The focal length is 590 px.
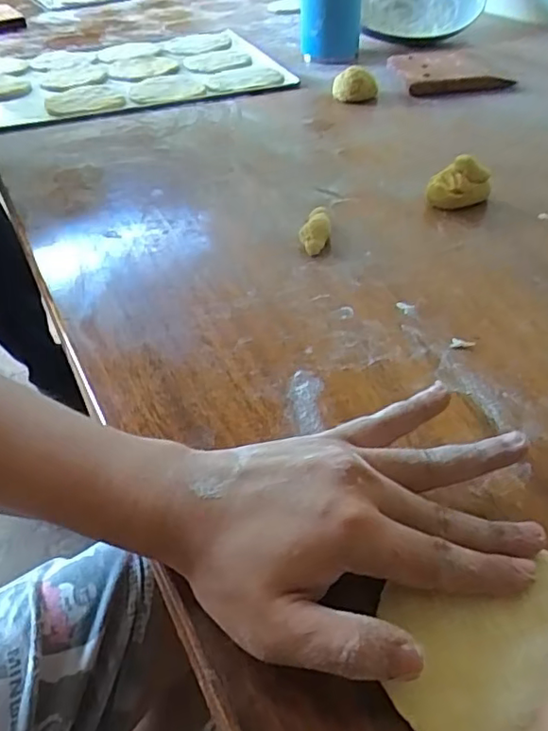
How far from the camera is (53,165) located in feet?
2.13

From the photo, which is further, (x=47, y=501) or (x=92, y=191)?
(x=92, y=191)

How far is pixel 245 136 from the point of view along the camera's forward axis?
2.264 ft

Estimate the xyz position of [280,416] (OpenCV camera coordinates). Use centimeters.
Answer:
(0.4, 3.0, 35.2)

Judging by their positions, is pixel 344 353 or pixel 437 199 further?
pixel 437 199

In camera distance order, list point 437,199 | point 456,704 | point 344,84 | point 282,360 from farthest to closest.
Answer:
point 344,84 > point 437,199 > point 282,360 > point 456,704

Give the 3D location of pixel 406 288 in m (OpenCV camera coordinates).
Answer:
(0.100, -0.058, 0.445)

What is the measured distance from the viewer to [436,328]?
40.6 centimetres

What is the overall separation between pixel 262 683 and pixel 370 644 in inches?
2.22

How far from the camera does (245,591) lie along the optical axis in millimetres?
235

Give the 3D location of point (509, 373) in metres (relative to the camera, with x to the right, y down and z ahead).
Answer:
(0.149, 0.005, 0.372)

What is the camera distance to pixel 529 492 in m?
0.30

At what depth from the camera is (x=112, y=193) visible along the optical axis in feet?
1.92

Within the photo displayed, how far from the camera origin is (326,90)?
79.1 cm

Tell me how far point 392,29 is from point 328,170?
518mm

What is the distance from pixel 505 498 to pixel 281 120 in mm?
579

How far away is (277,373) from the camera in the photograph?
14.93 inches

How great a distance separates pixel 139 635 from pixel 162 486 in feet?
0.82

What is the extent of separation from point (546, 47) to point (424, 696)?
3.363 ft

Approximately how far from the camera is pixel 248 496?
0.835 ft

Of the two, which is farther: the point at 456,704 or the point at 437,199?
the point at 437,199

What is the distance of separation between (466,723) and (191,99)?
2.498ft

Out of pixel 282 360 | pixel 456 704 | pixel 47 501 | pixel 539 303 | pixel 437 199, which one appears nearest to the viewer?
pixel 456 704
